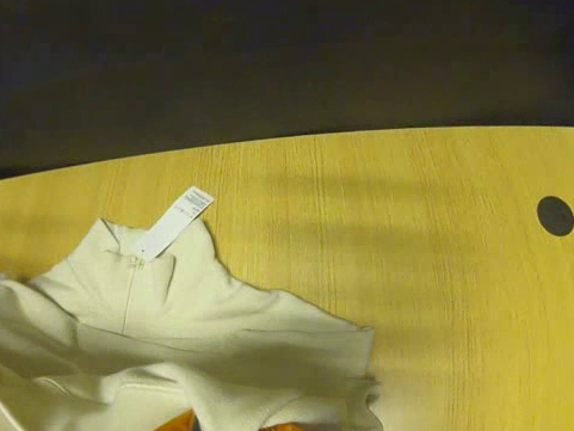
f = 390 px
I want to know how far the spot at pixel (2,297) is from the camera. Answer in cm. 34.5 centimeters.
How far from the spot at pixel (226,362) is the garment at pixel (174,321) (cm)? 7.6 centimeters.
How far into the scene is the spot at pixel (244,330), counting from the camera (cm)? 36.2 centimeters.
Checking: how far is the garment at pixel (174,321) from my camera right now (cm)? 37.2 centimeters.
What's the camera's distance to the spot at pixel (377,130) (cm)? 48.2 centimeters.
